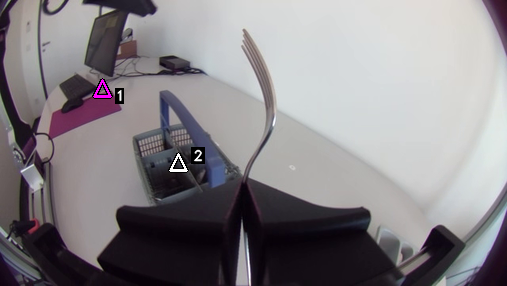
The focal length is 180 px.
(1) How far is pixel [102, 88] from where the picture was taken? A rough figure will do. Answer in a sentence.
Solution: I'd estimate 0.70 m.
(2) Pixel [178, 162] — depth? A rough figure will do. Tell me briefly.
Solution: Estimated at 0.31 m.
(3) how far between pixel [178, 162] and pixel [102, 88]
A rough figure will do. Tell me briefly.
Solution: About 0.79 m, straight-line.
